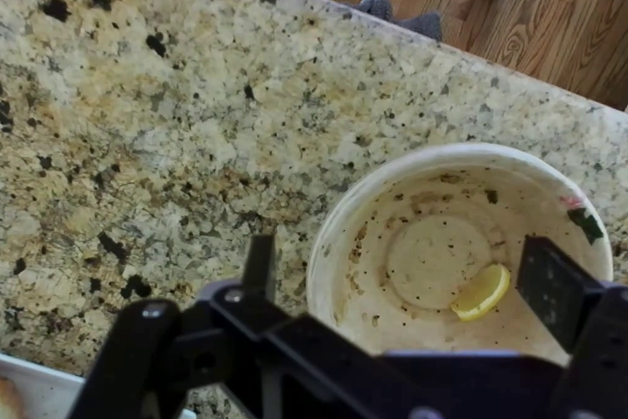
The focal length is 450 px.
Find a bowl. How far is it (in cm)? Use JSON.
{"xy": [437, 217], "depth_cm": 35.5}
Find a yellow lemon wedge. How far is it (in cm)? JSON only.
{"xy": [481, 294], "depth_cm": 35.7}
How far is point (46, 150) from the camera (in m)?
0.373
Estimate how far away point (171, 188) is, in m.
0.376
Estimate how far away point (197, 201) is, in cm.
37.7
